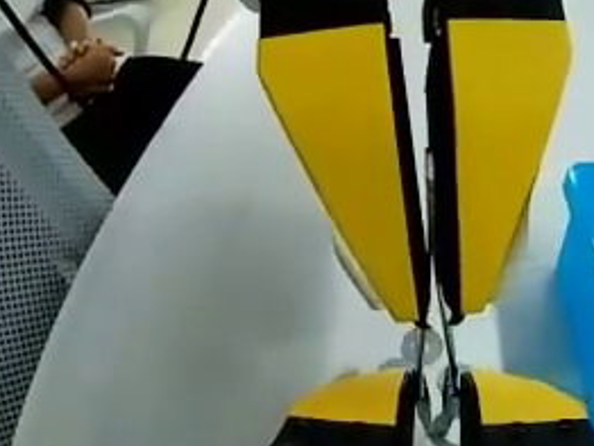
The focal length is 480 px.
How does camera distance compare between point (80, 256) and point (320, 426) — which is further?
point (80, 256)

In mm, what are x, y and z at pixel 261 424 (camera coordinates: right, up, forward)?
(-17, -74, 167)

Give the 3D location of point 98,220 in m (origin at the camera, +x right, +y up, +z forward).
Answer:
(-0.119, -0.002, 0.268)

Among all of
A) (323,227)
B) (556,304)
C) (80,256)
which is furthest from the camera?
(80,256)

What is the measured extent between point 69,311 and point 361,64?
206 millimetres

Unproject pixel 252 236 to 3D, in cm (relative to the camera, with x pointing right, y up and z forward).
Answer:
(-2.2, -0.7, 23.4)

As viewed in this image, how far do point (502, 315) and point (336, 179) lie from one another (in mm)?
139

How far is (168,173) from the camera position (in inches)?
11.04

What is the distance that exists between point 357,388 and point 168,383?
110 mm

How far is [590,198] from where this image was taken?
0.521 feet

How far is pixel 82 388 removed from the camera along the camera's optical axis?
187mm

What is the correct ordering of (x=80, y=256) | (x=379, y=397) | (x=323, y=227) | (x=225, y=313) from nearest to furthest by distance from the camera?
1. (x=379, y=397)
2. (x=225, y=313)
3. (x=323, y=227)
4. (x=80, y=256)

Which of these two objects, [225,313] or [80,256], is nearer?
[225,313]

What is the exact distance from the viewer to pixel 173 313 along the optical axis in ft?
0.69

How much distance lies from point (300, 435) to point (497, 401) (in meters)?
0.04

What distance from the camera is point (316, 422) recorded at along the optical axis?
0.286ft

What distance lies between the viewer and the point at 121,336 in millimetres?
203

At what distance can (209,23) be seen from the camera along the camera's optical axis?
238.7cm

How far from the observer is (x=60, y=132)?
25.2 centimetres

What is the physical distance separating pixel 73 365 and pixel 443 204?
0.626 ft

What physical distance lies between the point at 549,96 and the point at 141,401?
0.18 meters

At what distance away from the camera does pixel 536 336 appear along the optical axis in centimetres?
16.8

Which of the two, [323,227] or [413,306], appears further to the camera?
[323,227]
